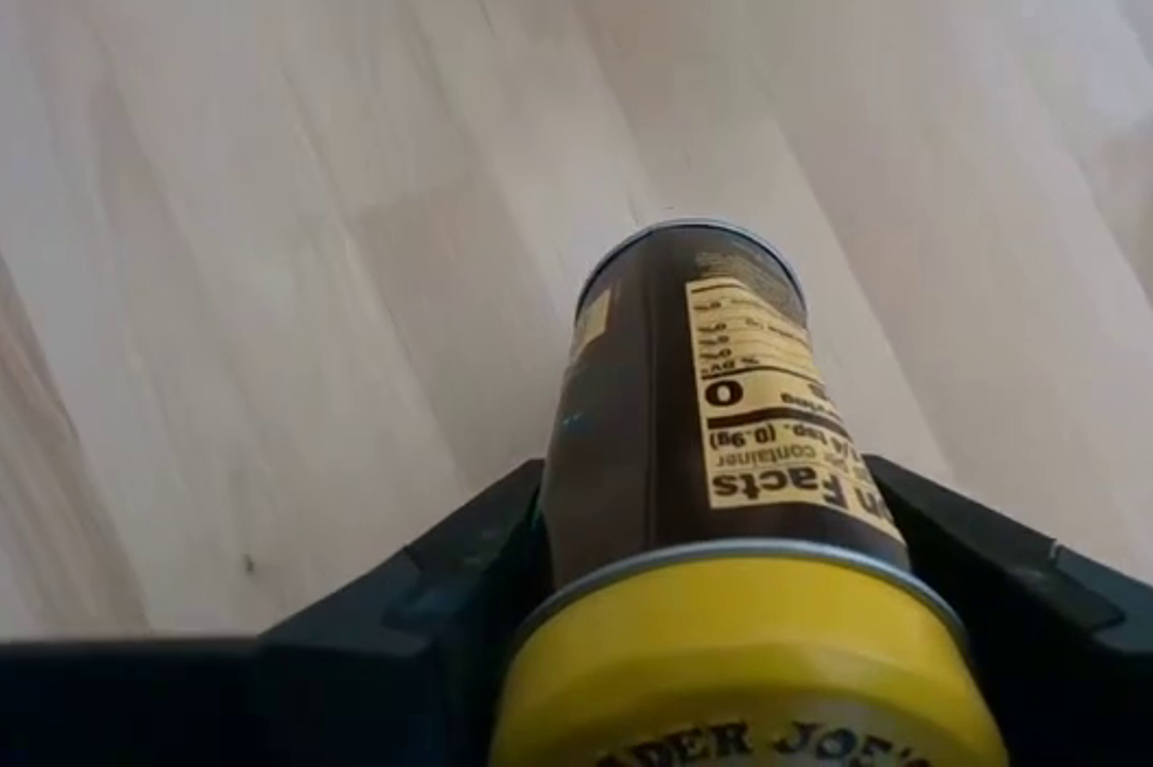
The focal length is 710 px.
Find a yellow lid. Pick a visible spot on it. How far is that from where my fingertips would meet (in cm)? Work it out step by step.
Where the fingertips would meet: pixel (699, 496), depth ≈ 10.9 cm
Yellow lid: pixel (753, 659), depth ≈ 5.4 cm
Forward = object depth - fingertip depth = 5.4 - 10.9 = -5.5 cm
Right of the fingertips ≈ -0.1 cm
Down from the fingertips ≈ 0.3 cm
Total distance = sqrt(forward^2 + right^2 + down^2) = sqrt((-5.5)^2 + (-0.1)^2 + 0.3^2) = 5.5 cm
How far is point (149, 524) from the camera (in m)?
0.200
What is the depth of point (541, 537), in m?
0.086
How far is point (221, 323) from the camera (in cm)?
20.8
